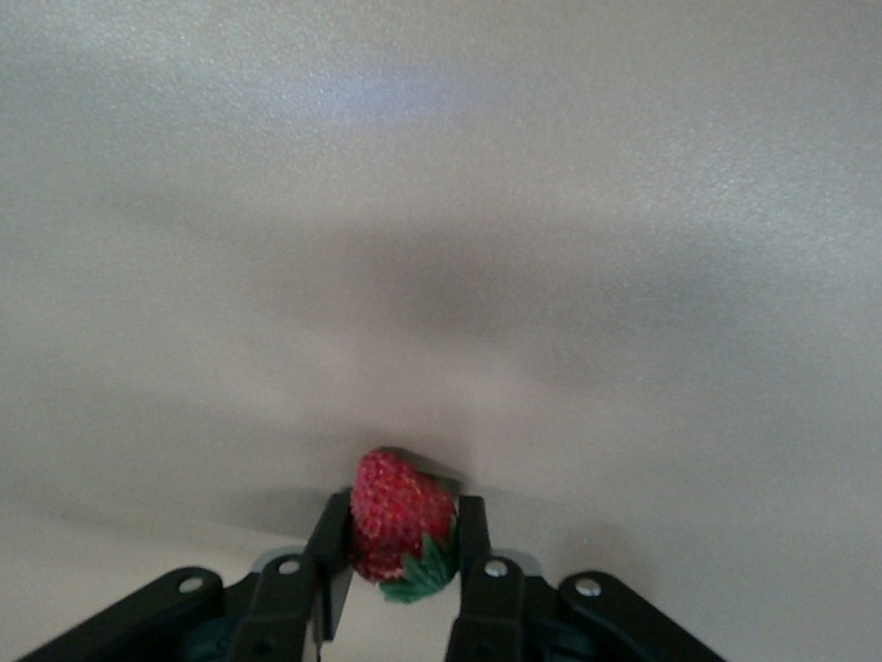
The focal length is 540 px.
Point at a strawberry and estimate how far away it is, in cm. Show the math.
Location: (403, 510)
Endpoints: (401, 460), (406, 602)
Size in the image = sqrt((406 - 401)**2 + (602 - 460)**2) = 142 px
Physical size ~ 3.5 cm
Distance = focal length * physical size / size in the image = 540 * 3.5 / 142 = 13.3 cm
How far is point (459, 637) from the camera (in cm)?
9.0
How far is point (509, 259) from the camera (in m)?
0.141
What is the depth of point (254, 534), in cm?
16.3
